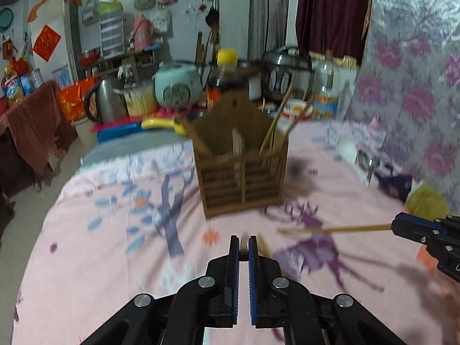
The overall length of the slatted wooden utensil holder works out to 8 inches.
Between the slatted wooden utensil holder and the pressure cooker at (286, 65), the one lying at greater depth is the pressure cooker.
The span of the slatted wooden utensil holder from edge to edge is 6 inches.
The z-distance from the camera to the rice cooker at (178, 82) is 29 inches.
